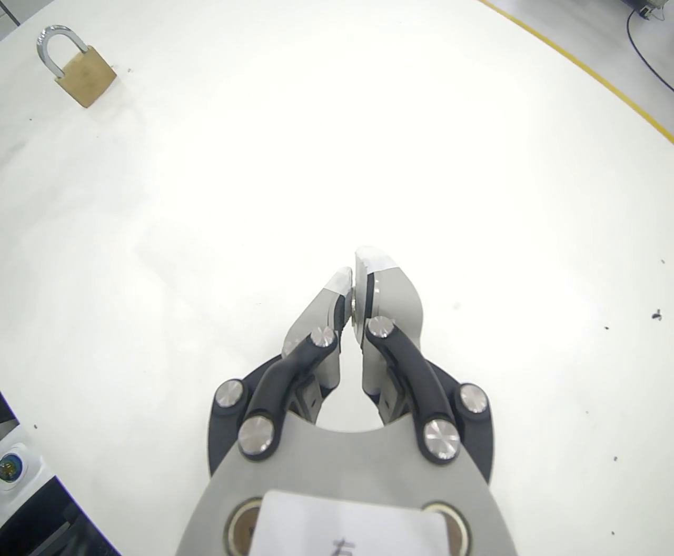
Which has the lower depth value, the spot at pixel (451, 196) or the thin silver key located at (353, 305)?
the thin silver key located at (353, 305)
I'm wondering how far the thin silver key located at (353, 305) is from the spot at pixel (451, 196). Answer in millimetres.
138 millimetres
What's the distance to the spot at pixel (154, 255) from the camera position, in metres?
0.181 metres
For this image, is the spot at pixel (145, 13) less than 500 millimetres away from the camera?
yes
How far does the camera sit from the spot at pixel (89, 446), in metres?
0.151 metres
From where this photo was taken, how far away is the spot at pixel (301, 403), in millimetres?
77 millimetres
